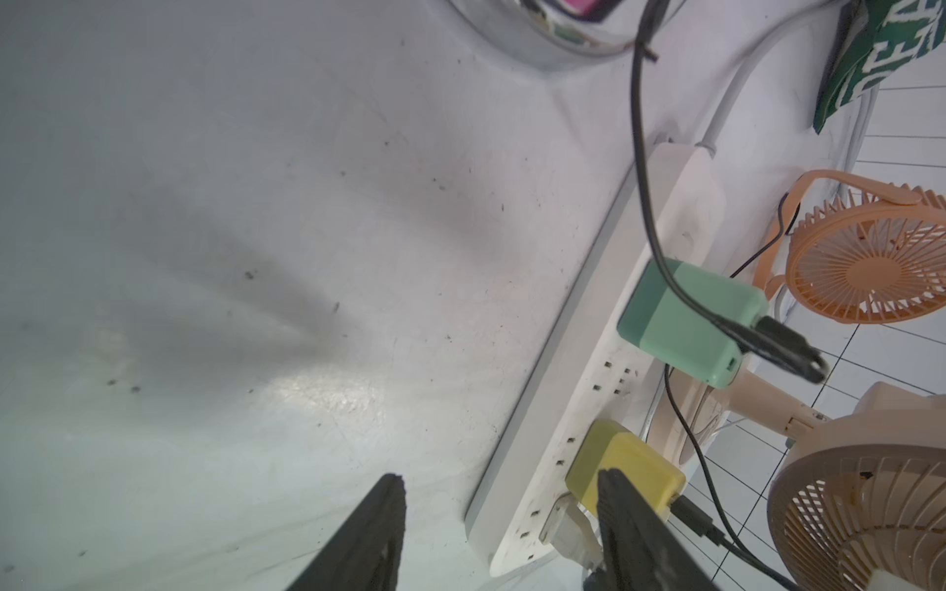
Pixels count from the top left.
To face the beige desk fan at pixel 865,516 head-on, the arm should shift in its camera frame down.
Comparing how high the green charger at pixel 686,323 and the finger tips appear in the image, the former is higher.
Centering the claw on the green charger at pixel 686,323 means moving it 9.8 centimeters to the right and 0.6 centimeters up.
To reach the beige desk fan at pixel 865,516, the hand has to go right.
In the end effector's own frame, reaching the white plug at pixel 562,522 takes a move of 5.1 centimeters to the right, 12.5 centimeters down and 6.2 centimeters forward.
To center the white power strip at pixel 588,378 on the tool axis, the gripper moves 5.6 centimeters to the right and 2.6 centimeters down.
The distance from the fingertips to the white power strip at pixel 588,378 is 9.5 centimeters.
